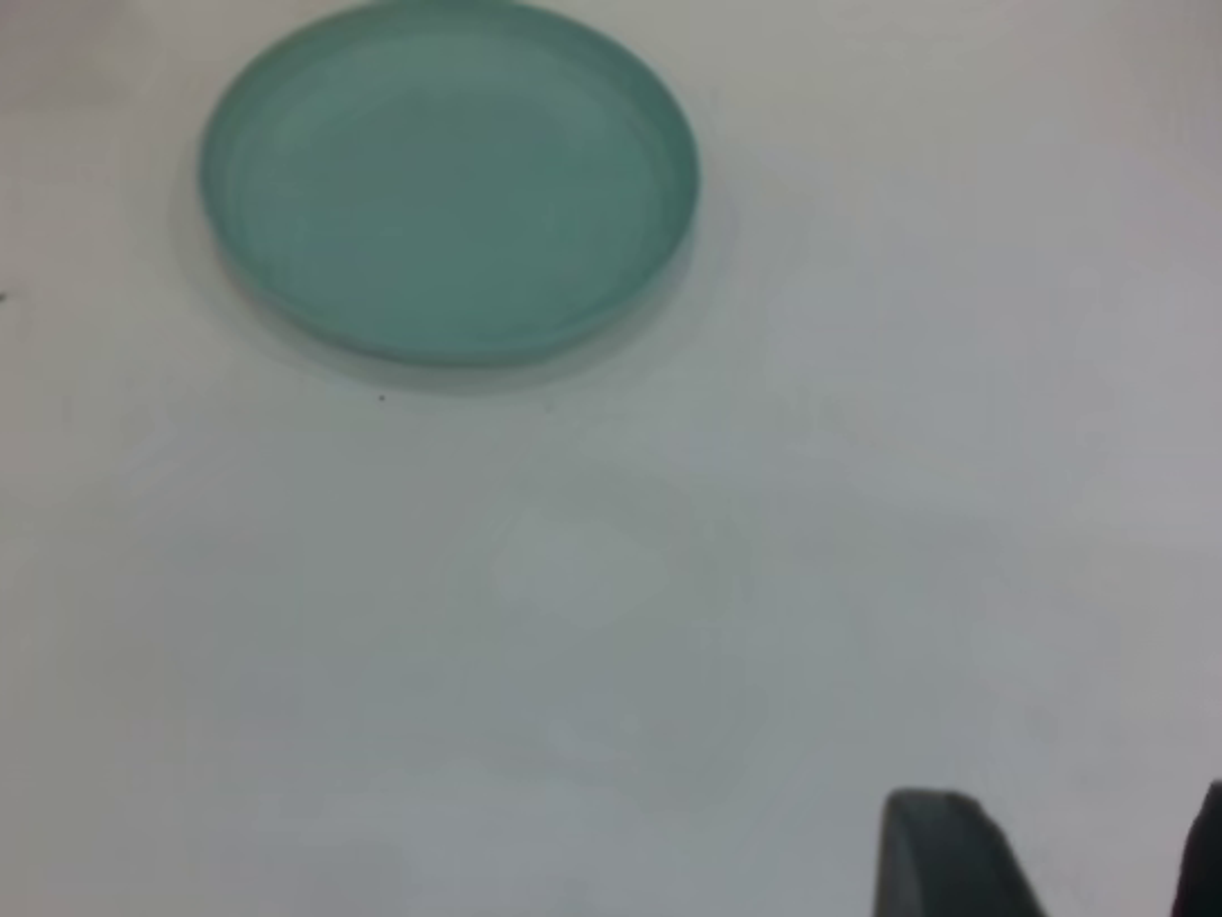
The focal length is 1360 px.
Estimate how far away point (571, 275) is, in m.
0.558
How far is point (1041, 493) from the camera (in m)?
0.518
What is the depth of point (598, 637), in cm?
47.8
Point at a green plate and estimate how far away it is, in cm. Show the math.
Pixel: (443, 180)
Endpoints: (201, 182), (697, 182)
Span in pixels = 697 − 201 = 496 px
True span ≈ 20.6 cm
Distance = focal length × true span ÷ span in pixels = 1360 × 20.6 ÷ 496 = 56.5 cm
